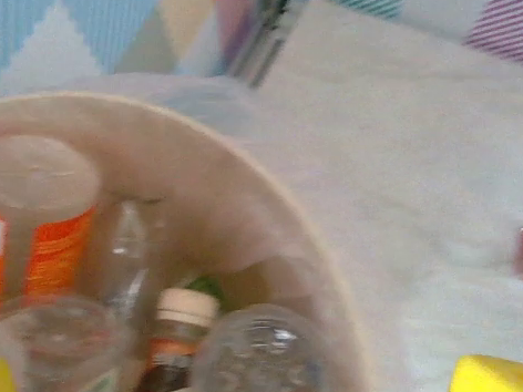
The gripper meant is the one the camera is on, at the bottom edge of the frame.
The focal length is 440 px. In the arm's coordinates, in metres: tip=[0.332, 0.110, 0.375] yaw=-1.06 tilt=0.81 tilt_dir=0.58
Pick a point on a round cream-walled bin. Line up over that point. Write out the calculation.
Round cream-walled bin: pixel (223, 197)
Going straight down, the gripper lands at: (248, 378)
Offset right in the image ≈ -0.010 m
Offset up in the image ≈ 0.084 m
Image right, in the arm's axes = (cos(yaw), sin(yaw)) = (cos(-1.06), sin(-1.06)) = (0.489, -0.872)
Image up, in the arm's axes = (-sin(yaw), cos(yaw)) = (0.872, 0.489)
Move = offset right * image right + offset up * image up = -0.010 * (0.489, -0.872) + 0.084 * (0.872, 0.489) = (0.068, 0.050) m
New position = tip + move = (0.332, 0.110) + (0.068, 0.050) = (0.400, 0.160) m
Distance to move = sqrt(0.068^2 + 0.050^2) = 0.084 m
Lined up before the move (within 0.02 m)? 0.084 >= 0.02, so no
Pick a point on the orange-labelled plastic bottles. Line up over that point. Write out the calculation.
Orange-labelled plastic bottles: pixel (29, 225)
Going straight down, the gripper lands at: (248, 378)
Offset right in the image ≈ -0.092 m
Offset up in the image ≈ 0.062 m
Image right, in the arm's axes = (cos(yaw), sin(yaw)) = (cos(-1.06), sin(-1.06)) = (0.489, -0.872)
Image up, in the arm's axes = (-sin(yaw), cos(yaw)) = (0.872, 0.489)
Move = offset right * image right + offset up * image up = -0.092 * (0.489, -0.872) + 0.062 * (0.872, 0.489) = (0.009, 0.111) m
New position = tip + move = (0.332, 0.110) + (0.009, 0.111) = (0.341, 0.221) m
Distance to move = sqrt(0.009^2 + 0.111^2) = 0.111 m
Lined up before the move (within 0.02 m)? 0.111 >= 0.02, so no
